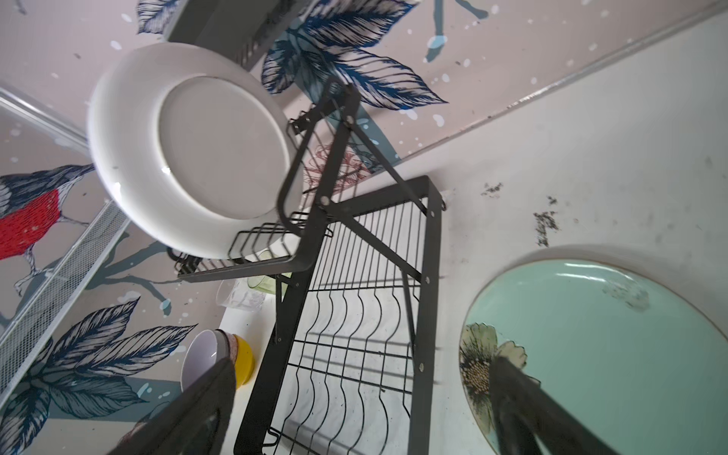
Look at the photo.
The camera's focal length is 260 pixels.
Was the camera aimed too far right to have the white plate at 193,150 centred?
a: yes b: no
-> a
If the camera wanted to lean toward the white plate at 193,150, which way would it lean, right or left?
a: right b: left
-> b
